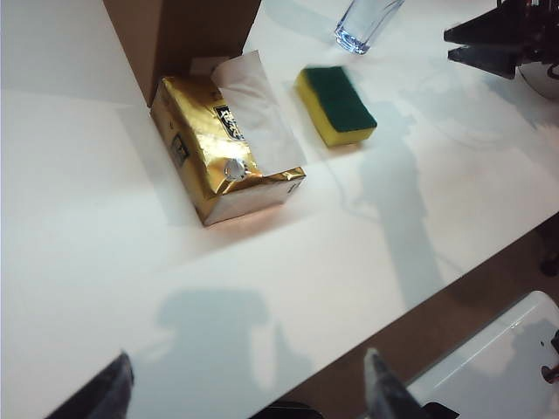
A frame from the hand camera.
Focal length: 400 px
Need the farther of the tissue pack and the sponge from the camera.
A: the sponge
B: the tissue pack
A

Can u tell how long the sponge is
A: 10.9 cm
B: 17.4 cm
A

